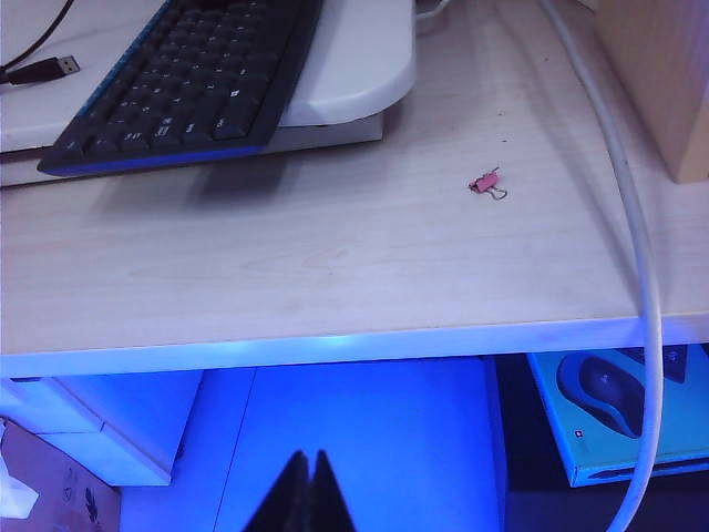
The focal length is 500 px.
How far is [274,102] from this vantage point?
292 mm

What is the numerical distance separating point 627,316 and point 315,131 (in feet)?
0.748

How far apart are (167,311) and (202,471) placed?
85.5cm

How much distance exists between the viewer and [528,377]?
0.551 m

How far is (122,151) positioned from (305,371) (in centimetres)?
90.7

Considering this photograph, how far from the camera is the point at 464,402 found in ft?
3.315

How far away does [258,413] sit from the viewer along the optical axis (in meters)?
1.088

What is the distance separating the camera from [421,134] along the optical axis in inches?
14.31

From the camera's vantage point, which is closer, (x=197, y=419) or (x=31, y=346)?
(x=31, y=346)

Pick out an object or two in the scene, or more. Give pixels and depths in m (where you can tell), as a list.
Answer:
- black-and-blue keyboard (177, 89): 0.312 m
- free silver-tipped USB plug (50, 68): 0.414 m
- pink binder clip (484, 182): 0.315 m
- white cord (630, 222)

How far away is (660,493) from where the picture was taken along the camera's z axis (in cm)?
44.3

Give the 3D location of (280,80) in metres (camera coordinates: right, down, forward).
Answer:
(-0.048, -0.111, 0.306)

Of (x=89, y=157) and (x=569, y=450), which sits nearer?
(x=89, y=157)

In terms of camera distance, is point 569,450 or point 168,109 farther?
point 569,450

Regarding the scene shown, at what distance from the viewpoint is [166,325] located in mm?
286

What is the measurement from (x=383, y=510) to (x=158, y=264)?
74.1 cm

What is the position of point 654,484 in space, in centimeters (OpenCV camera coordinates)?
(25.9, 19.4, 44.5)

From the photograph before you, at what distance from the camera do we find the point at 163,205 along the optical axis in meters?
0.366
